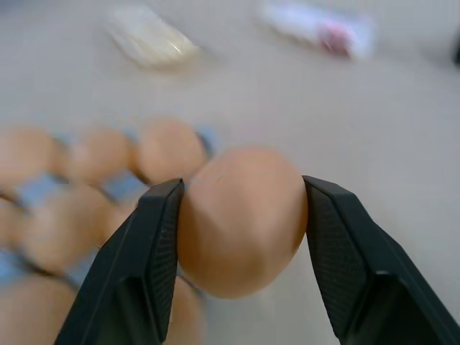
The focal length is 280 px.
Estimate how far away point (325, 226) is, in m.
0.078
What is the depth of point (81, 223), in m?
0.127
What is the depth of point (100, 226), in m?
0.129
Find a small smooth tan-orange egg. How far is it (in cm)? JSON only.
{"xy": [241, 229], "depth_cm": 8.2}
